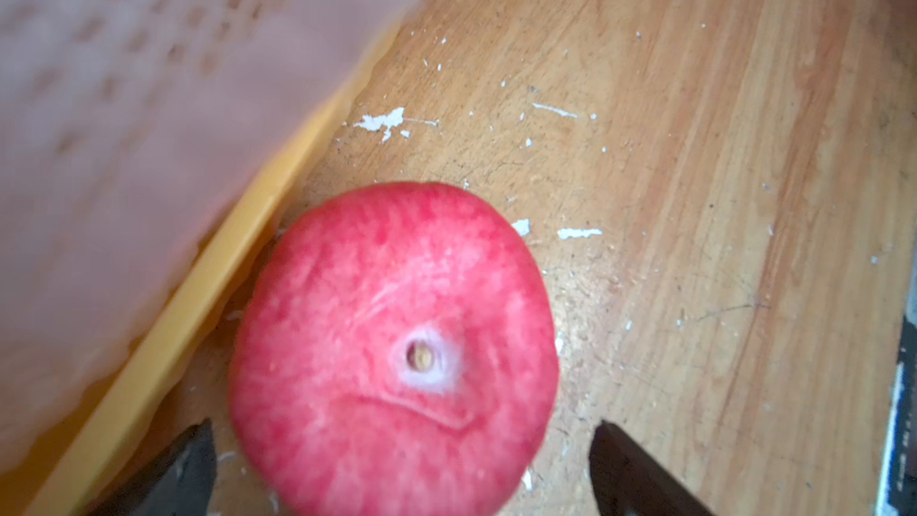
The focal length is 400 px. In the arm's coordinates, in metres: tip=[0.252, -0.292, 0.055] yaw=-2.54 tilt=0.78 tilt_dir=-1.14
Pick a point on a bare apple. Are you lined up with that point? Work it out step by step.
Bare apple: pixel (391, 365)
Spot straight below the gripper: (402, 443)
Error right in the image ≈ -0.006 m
Error up in the image ≈ 0.018 m
Image right, in the arm's axes = (cos(yaw), sin(yaw)) = (cos(-2.54), sin(-2.54)) = (-0.824, -0.566)
Image up, in the arm's axes = (-sin(yaw), cos(yaw)) = (0.566, -0.824)
Move = error right · image right + error up · image up = -0.006 · (-0.824, -0.566) + 0.018 · (0.566, -0.824) = (0.015, -0.011) m
New position = tip + move = (0.252, -0.292) + (0.015, -0.011) = (0.267, -0.303) m
Length of the move = √(0.015² + (-0.011)²) = 0.019 m
Lined up (within 0.02 m)? 0.019 < 0.02, so yes
